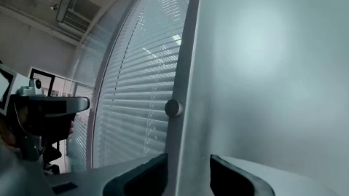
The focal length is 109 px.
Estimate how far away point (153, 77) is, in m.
0.273
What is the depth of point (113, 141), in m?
0.302
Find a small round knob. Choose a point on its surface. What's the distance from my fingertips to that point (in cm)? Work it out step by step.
Where the fingertips would meet: at (183, 151), depth ≈ 10.7 cm
Small round knob: at (172, 108), depth ≈ 18.8 cm
Forward = object depth - fingertip depth = 18.8 - 10.7 = 8.1 cm
Right of the fingertips ≈ -2.4 cm
Down from the fingertips ≈ -3.9 cm
Total distance = √(forward² + right² + down²) = √(8.1² + (-2.4)² + (-3.9)²) = 9.3 cm
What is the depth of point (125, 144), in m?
0.273
